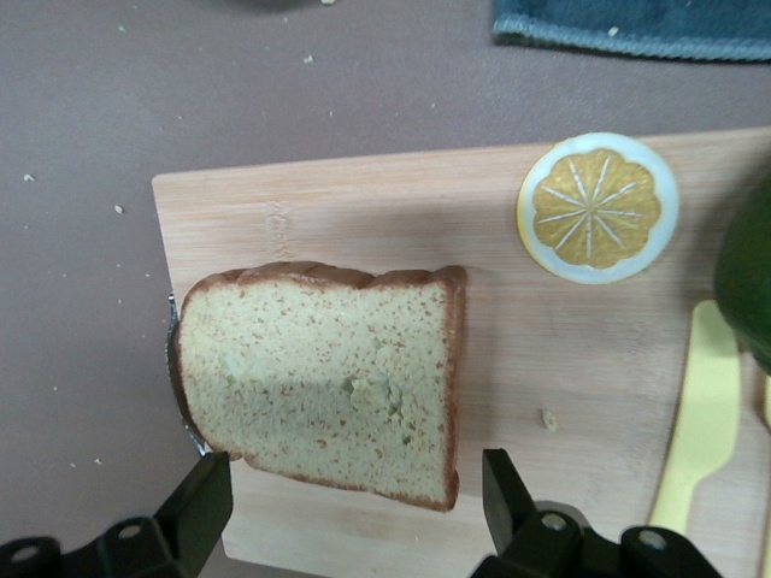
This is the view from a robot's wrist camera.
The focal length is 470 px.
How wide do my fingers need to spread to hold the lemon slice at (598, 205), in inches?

About 2.3 inches across.

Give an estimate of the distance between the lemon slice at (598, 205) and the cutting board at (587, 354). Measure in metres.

Estimated: 0.063 metres.

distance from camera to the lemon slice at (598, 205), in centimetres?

It's about 18.0 centimetres away.

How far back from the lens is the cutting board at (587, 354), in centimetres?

It's 19.9 centimetres away.

